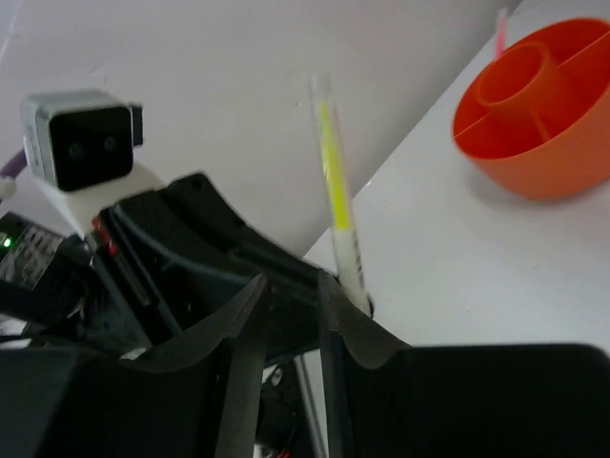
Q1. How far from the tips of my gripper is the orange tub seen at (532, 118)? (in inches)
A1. 11.2 inches in a straight line.

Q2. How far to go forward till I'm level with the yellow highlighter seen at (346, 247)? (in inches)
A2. About 0.2 inches, forward only.

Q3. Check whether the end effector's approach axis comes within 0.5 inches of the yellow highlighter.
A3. no

